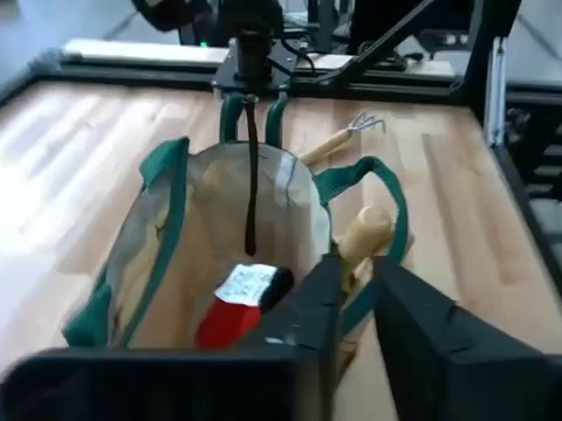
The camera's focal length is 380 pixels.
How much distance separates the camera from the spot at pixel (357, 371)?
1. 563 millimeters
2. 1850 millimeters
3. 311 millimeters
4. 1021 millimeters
3.
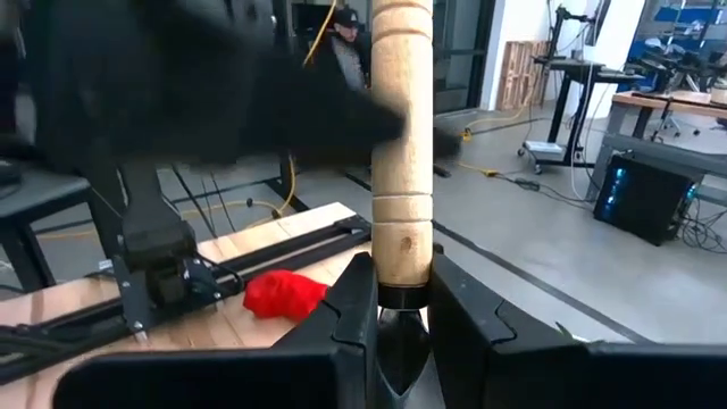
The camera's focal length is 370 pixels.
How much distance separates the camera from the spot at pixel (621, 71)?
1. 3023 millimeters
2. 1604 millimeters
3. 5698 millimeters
1.
